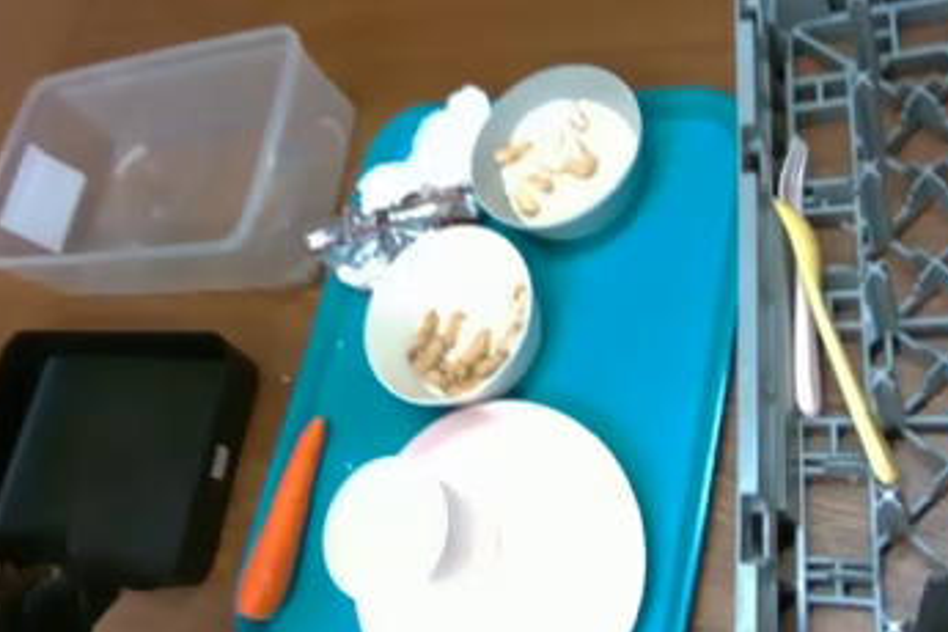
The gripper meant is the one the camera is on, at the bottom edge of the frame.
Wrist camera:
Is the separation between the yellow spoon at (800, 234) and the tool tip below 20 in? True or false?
True.
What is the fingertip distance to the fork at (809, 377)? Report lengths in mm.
400
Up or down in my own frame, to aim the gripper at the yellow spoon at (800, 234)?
down
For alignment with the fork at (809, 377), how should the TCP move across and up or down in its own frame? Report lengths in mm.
159 right, 162 down
